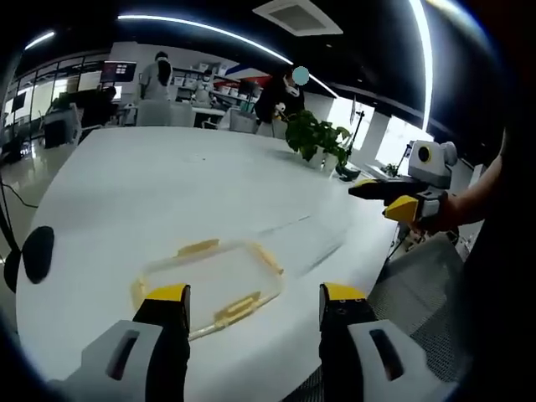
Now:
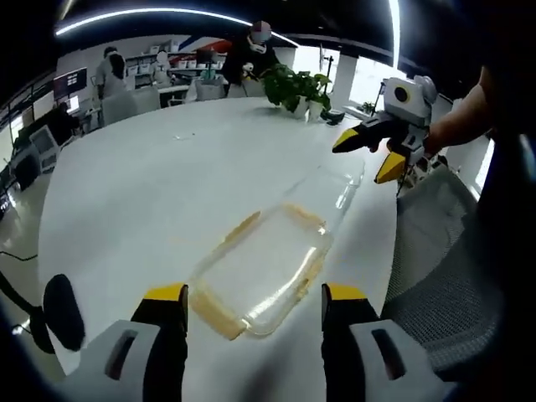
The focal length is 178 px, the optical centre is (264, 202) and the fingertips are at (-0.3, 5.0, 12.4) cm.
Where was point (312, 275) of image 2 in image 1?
[240, 314]
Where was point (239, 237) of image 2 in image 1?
[192, 257]
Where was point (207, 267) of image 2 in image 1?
[154, 270]
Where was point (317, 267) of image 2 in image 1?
[250, 309]
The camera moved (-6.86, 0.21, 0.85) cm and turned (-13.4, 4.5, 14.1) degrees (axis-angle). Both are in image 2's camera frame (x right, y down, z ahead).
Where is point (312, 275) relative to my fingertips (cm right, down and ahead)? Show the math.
Same point in image 1: (240, 314)
Lens distortion: large, but it has little effect on this depth
Corrected for the turn = (240, 314) rotated by (13.4, -4.5, -14.1) degrees = (250, 267)
Disparity in x = 250 - 312 = -62 px
Pixels from centre = 250 - 264 = -14 px
Depth = (focal length * move right - pixels from centre * move ahead) / disparity = (178 * (-6.86) - (-14) * 0.85) / (-62) = (-1221.08 - (-11.9)) / (-62) = -1209.18 / (-62) = 19.5 cm
Right of the camera ~ 5.8 cm
Down from the camera ~ 8.8 cm
Offset = (right, down, depth) - fingertips = (5.8, 8.8, 19.5) - (-0.3, 5.0, 12.4) = (6.1, 3.8, 7.1) cm
Between the fingers? no
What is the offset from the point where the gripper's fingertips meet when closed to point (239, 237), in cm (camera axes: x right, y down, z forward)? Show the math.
Same point in image 1: (192, 257)
Lens distortion: too large to triangulate
Depth ~ 22.7 cm
Right of the camera = (x - centre x) * depth / focal length = (239 - 264) * 22.7 / 178 = -3.2 cm
Down from the camera = (y - centre y) * depth / focal length = (237 - 202) * 22.7 / 178 = 4.5 cm
Offset = (right, down, depth) - fingertips = (-3.2, 4.5, 22.7) - (-0.3, 5.0, 12.4) = (-2.9, -0.5, 10.3) cm
Between the fingers? no
